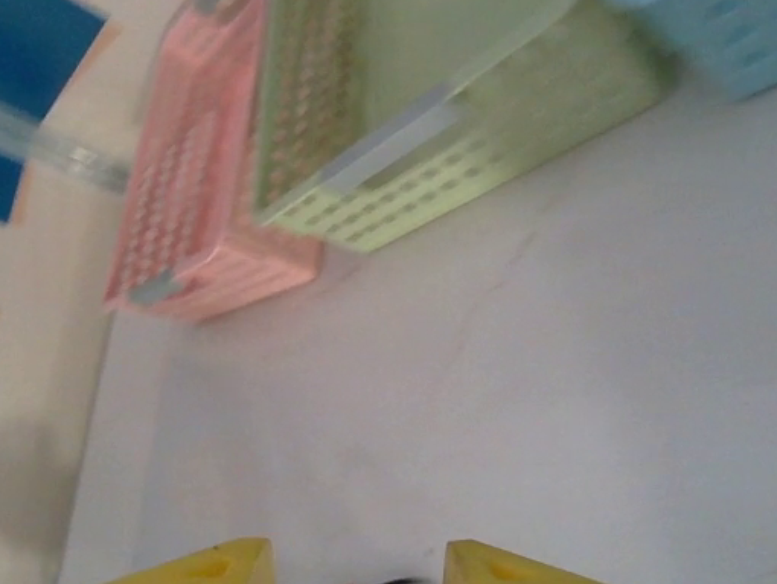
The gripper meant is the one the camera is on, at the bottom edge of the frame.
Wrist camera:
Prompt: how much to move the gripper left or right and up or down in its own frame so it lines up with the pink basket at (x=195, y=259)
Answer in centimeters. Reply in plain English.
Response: The alignment correction needed for the pink basket at (x=195, y=259) in the gripper's frame is 10.3 centimeters left and 4.7 centimeters down.

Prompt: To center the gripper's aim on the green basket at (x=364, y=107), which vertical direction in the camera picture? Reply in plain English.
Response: Going by the hand-eye camera, the hand must shift toward the green basket at (x=364, y=107) up.

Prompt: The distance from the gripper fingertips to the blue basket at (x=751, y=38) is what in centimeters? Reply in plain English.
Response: Distance from the fingertips to the blue basket at (x=751, y=38): 21.7 centimeters.

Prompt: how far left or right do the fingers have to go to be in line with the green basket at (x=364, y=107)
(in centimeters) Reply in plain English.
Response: The side-to-side move that centers the gripper on the green basket at (x=364, y=107) is 0.5 centimeters right.

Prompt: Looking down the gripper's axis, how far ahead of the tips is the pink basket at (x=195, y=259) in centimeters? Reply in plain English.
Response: The forward distance from the fingertips along the approach axis to the pink basket at (x=195, y=259) is 29.7 centimeters.

